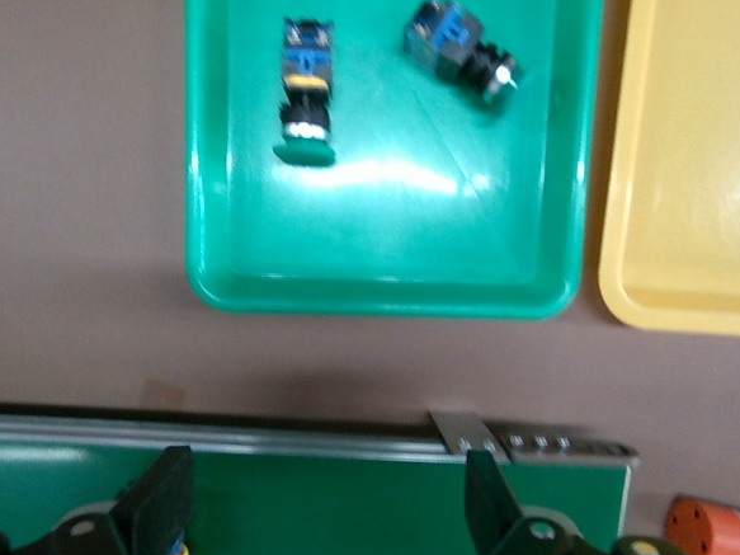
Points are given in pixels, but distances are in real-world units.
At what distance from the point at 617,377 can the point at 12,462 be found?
0.39 metres

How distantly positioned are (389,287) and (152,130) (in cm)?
18.5

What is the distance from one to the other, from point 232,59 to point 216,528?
0.29 metres

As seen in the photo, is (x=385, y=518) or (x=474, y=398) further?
(x=474, y=398)

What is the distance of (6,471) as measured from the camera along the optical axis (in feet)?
0.88

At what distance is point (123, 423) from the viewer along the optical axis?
295 millimetres

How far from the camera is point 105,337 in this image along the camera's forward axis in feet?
1.09

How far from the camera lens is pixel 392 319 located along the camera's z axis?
33.9 cm

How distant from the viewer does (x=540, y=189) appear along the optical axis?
334mm

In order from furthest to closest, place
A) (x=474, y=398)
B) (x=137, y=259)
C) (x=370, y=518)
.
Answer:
(x=474, y=398), (x=137, y=259), (x=370, y=518)

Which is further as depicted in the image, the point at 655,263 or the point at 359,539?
the point at 655,263

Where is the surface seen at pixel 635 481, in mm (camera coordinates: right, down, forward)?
(197, 152, 360)

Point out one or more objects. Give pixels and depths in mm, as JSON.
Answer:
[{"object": "green tray", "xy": [211, 169], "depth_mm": 309}]

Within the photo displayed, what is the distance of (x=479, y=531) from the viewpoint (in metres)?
0.13

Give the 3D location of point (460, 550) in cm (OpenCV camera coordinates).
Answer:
(5.3, 16.1, 28.6)

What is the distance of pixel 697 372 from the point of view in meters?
0.35

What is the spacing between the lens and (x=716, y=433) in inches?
14.14

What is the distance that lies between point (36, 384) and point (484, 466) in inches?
12.93
